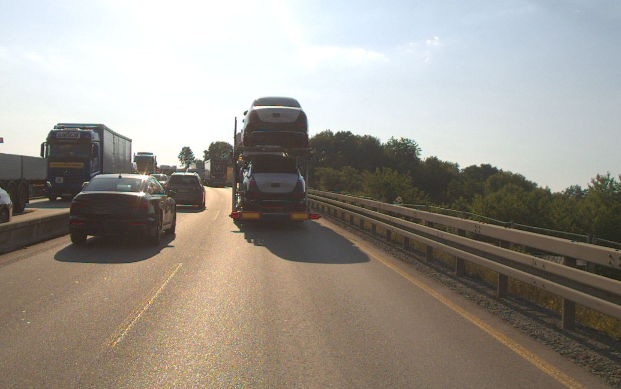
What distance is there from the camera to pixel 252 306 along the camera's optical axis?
8153 millimetres

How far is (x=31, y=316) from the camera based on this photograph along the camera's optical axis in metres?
7.28

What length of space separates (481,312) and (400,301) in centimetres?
101

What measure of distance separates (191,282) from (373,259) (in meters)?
4.45

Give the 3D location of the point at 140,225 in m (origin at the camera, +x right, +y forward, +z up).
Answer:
(-3.27, 13.23, -0.56)

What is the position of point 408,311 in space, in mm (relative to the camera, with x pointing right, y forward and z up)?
(1135, 8149, -1288)

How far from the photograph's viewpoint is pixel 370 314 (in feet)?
25.7

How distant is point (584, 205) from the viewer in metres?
55.9

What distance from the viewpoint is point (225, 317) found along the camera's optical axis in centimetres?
761

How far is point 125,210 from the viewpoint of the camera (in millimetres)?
13275

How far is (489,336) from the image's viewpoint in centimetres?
687

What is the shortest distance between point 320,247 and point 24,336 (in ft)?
29.9

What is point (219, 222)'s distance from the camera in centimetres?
2246

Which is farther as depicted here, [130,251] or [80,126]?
[80,126]

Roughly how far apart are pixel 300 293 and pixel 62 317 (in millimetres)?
3172

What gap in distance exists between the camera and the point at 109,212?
13.3 meters

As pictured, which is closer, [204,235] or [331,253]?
[331,253]

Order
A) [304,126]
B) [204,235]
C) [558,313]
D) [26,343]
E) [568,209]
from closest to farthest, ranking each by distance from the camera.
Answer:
[26,343], [558,313], [204,235], [304,126], [568,209]

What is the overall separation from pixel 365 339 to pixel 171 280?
4085mm

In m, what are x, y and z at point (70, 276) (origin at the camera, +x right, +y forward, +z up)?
(-3.49, 9.96, -1.14)

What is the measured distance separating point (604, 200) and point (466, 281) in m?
52.0

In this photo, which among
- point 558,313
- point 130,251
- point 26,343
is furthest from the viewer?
point 130,251
